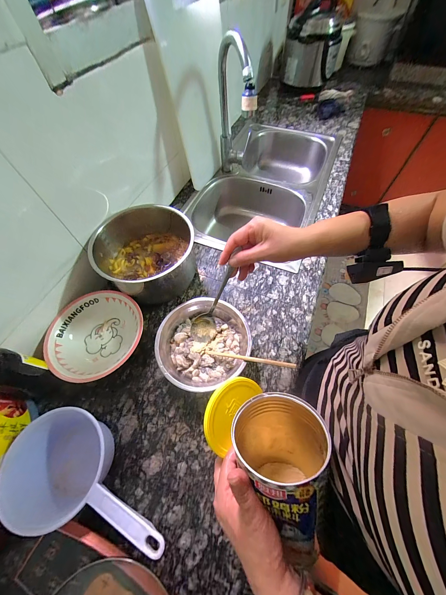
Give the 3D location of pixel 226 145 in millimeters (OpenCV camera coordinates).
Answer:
(13, -513, 737)

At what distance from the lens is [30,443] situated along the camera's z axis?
34.9 cm

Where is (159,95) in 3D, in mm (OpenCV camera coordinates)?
(-157, -498, 539)

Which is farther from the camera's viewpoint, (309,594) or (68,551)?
(68,551)

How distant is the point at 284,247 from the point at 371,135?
1415 millimetres

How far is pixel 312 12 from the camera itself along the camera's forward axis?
31.41 inches

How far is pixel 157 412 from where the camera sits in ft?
1.455

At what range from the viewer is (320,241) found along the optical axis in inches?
11.82

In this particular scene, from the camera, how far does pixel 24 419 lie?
40.0cm

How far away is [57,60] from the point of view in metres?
0.346

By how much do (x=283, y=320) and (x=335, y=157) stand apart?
72.2 centimetres

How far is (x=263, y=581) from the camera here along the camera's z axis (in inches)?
7.64

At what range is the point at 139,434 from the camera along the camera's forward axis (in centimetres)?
42.6

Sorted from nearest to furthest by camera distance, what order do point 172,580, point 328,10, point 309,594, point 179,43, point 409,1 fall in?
point 309,594, point 172,580, point 179,43, point 328,10, point 409,1

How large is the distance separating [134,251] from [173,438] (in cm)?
45.2

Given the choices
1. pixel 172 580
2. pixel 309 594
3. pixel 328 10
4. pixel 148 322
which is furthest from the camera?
pixel 328 10

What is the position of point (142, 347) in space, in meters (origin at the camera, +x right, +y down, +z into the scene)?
(-0.186, 0.115, 0.510)

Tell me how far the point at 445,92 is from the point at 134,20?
4.597ft

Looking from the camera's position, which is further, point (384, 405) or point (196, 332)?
point (196, 332)

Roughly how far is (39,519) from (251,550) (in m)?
0.316

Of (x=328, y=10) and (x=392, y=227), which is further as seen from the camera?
(x=328, y=10)

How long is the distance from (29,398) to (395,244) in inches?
27.65

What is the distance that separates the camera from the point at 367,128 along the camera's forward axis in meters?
1.146
